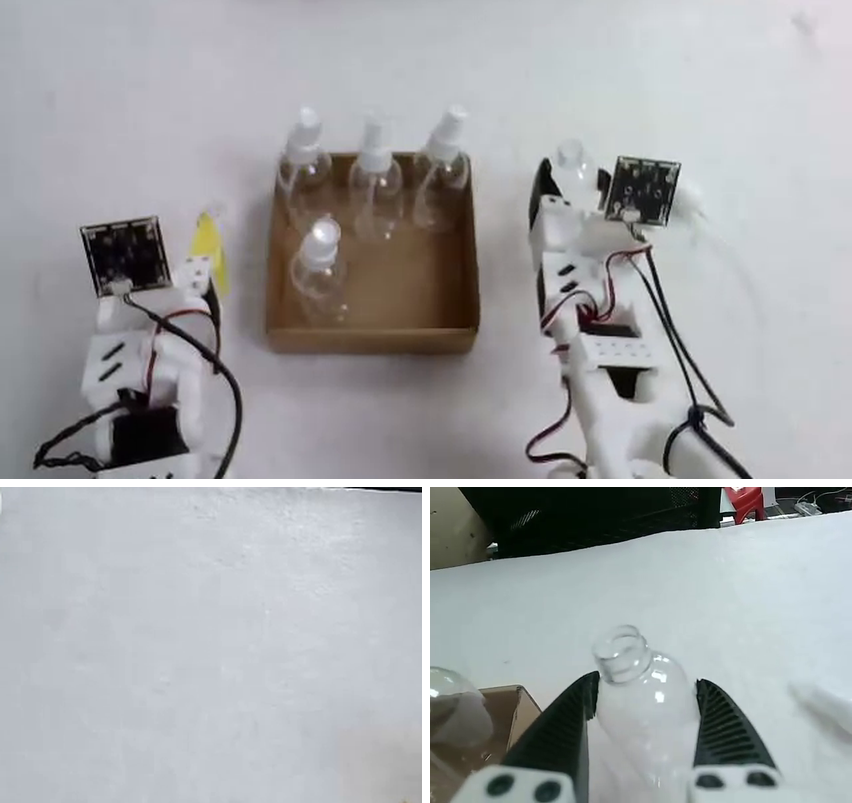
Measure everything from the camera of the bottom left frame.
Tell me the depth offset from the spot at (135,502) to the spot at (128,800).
-0.21 m
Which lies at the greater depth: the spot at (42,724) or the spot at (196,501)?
the spot at (196,501)
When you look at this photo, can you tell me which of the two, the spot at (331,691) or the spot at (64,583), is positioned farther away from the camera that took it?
the spot at (64,583)
